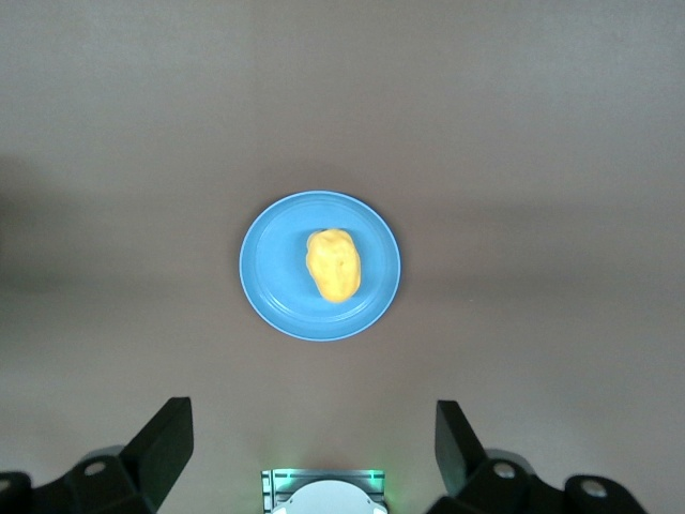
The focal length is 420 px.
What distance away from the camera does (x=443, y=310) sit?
557 mm

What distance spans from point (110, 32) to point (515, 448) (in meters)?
0.771

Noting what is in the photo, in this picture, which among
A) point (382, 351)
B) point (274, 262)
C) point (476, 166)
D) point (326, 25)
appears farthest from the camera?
point (382, 351)

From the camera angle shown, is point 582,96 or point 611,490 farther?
point 582,96

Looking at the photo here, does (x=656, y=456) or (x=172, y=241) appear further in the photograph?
(x=656, y=456)

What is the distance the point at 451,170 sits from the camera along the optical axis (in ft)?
1.624

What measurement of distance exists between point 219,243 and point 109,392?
0.960 ft

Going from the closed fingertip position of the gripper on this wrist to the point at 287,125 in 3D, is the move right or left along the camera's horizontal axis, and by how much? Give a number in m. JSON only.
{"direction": "left", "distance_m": 0.056}

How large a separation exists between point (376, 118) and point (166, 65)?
0.240 m

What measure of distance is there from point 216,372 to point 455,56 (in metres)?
0.508

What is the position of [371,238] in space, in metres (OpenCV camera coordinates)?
(0.033, -0.025, 0.512)

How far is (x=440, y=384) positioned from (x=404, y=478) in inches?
7.23

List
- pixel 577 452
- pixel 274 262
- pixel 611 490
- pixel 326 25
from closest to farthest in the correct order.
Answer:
pixel 611 490 < pixel 326 25 < pixel 274 262 < pixel 577 452

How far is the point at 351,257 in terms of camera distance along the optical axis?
1.561 feet

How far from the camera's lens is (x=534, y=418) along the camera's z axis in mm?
619

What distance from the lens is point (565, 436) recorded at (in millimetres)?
631

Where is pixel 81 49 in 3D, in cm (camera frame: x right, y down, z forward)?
(-28.8, -22.8, 44.8)

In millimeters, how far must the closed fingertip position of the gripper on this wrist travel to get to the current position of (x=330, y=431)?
503

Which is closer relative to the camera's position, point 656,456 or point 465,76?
point 465,76

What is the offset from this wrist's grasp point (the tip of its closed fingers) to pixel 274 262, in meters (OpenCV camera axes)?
(-0.079, -0.054, 0.363)

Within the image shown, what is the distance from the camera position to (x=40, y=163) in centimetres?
48.8

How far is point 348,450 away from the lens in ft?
2.089

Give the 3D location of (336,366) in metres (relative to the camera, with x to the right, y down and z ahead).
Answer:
(-0.012, 0.153, 0.585)

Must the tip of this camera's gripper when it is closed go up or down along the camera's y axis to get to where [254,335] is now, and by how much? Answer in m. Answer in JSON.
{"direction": "down", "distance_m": 0.046}

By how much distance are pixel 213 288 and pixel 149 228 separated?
0.109 meters

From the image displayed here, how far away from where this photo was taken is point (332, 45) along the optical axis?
17.66 inches

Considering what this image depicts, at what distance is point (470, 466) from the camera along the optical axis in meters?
0.113
